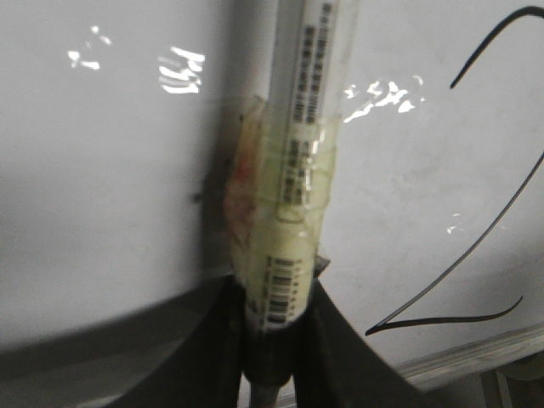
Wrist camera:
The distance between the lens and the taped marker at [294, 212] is 76 millimeters.
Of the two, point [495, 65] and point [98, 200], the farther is point [495, 65].
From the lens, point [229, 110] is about 89 millimeters away.
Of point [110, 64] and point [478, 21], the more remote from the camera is point [478, 21].
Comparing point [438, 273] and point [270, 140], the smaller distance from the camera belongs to point [270, 140].
